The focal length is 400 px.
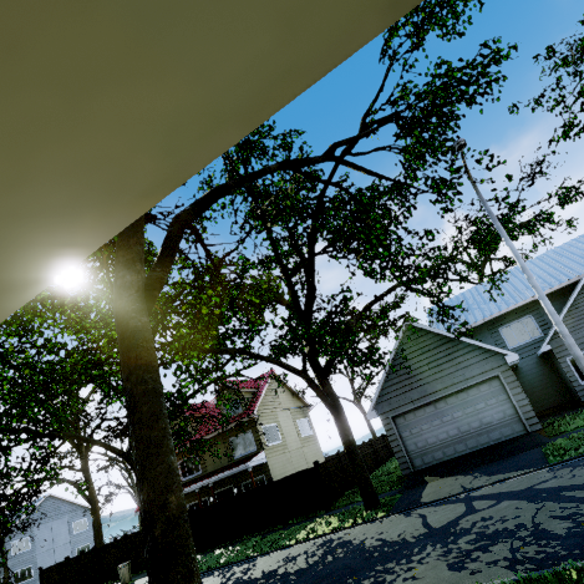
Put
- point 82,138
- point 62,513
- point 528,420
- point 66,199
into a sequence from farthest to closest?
point 62,513 → point 528,420 → point 66,199 → point 82,138

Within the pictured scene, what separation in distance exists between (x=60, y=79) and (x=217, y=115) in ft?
1.14

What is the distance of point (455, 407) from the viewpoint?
1665cm

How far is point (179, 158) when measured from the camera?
3.81 feet

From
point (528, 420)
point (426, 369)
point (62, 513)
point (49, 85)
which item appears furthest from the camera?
point (62, 513)

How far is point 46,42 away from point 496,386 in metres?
18.2

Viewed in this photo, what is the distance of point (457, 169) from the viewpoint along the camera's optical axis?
14.3 m

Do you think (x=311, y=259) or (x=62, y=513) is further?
(x=62, y=513)

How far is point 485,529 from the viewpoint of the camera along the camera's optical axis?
26.0ft

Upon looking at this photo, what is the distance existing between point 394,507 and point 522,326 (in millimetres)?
14693

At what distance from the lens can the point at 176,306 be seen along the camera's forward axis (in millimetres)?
17248

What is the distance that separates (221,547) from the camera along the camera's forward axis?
20.5 m

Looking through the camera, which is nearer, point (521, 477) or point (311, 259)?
point (521, 477)

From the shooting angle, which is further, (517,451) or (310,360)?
(310,360)

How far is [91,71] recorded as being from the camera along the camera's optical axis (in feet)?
2.88

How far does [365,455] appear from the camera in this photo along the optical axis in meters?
24.7

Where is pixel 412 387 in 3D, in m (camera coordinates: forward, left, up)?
(17.57, -5.49, -4.35)

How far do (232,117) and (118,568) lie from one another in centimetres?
2610

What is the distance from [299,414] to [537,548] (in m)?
27.1

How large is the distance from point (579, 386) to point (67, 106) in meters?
23.3

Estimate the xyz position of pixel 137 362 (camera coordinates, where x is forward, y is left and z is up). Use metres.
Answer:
(7.21, 2.72, -1.28)

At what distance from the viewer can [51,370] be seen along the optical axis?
20.1 m

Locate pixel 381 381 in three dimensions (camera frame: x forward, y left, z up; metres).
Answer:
(18.04, -4.17, -4.16)
